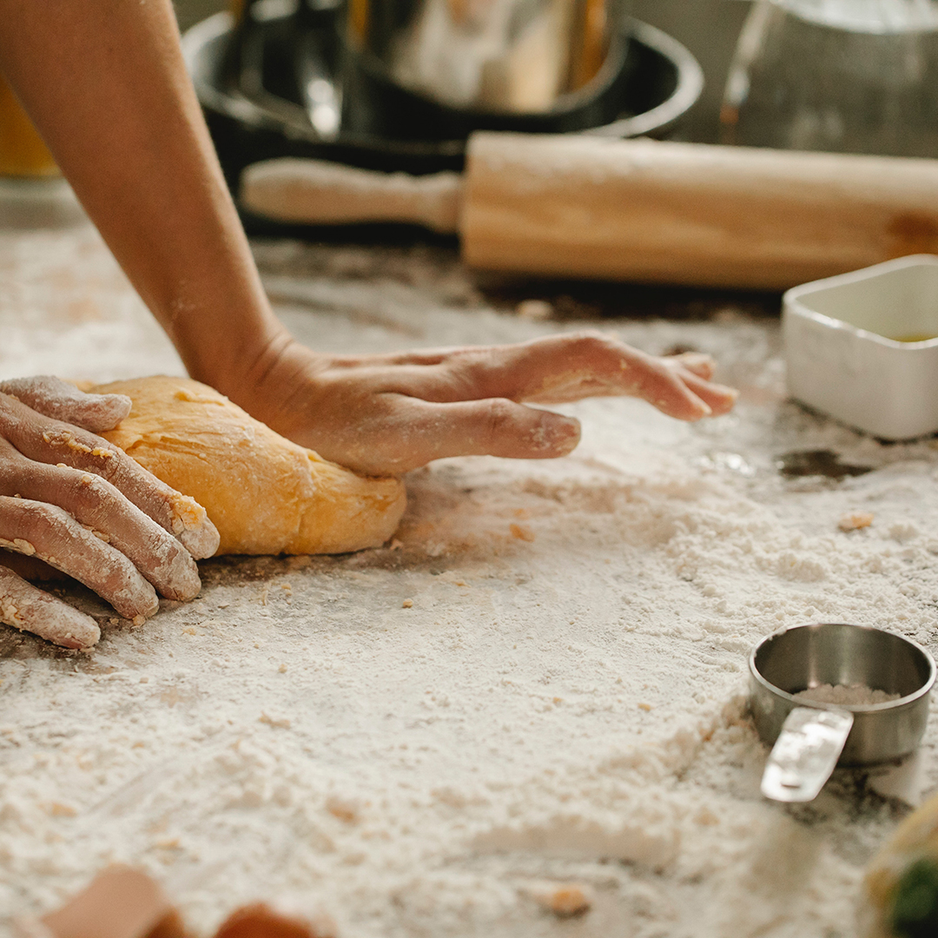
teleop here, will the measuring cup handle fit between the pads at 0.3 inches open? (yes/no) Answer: No
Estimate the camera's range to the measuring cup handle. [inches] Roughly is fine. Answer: 19
